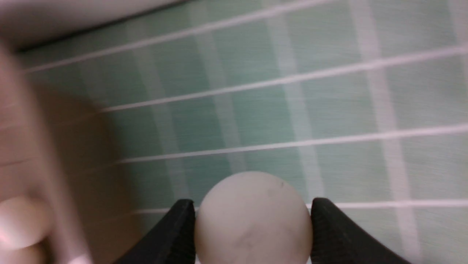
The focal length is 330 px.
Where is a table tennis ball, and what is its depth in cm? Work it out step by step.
Location: (254, 226)
Edge pixels: (196, 217), (309, 217)
Size in the image = 309 − 196 = 113 px
Real size ≈ 3.5 cm
Depth = focal length × real size / size in the image = 330 × 3.5 / 113 = 10.2 cm
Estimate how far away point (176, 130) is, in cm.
23.3
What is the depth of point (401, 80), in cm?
18.3
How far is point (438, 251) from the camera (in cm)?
18.9
